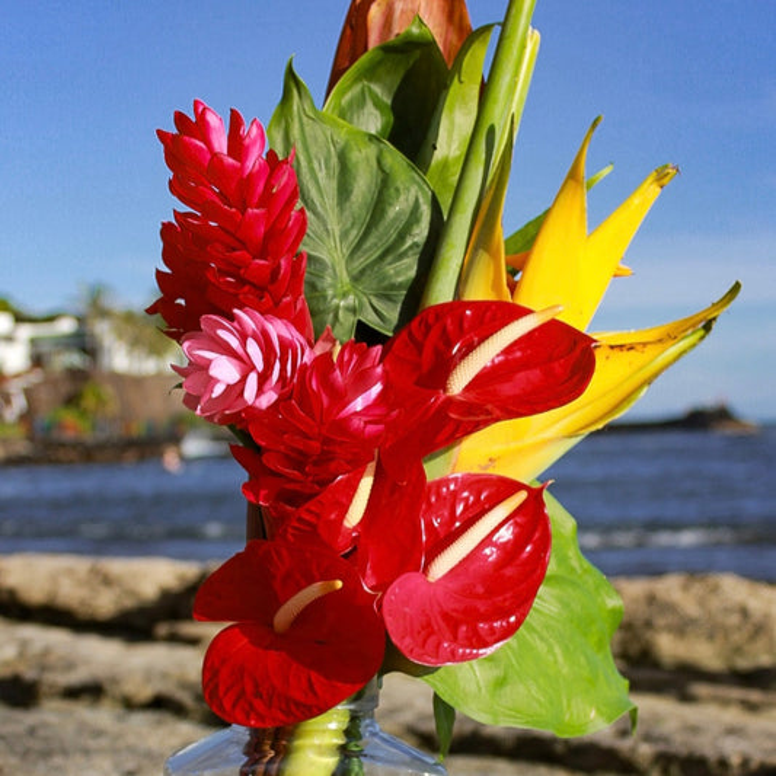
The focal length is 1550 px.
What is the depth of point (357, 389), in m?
0.891
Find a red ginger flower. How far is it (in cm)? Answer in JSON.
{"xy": [230, 226], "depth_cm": 91.3}
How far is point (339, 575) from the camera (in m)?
0.910
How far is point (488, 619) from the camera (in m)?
0.902
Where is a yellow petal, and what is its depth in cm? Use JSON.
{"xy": [596, 404], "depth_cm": 99.3}
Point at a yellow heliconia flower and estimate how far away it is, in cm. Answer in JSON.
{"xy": [580, 296], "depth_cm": 99.4}
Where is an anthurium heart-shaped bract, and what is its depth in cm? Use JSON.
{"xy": [491, 382], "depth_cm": 92.8}
